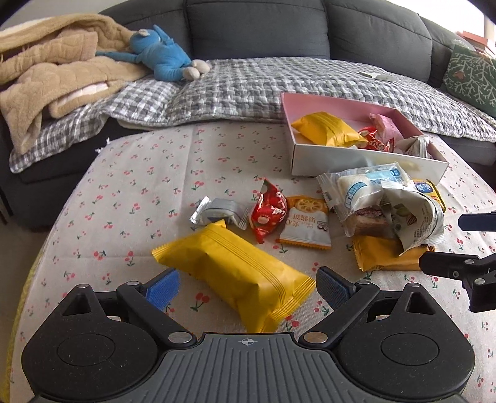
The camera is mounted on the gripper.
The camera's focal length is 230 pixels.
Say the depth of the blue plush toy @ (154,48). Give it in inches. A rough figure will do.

About 22in from the camera.

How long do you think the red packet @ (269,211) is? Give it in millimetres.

55mm, roughly.

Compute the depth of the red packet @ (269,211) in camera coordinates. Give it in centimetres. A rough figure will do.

The camera is 22cm from the red packet @ (269,211).

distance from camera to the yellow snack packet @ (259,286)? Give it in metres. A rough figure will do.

I'd say 0.15m.

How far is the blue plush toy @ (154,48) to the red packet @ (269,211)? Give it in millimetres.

I get 722mm.

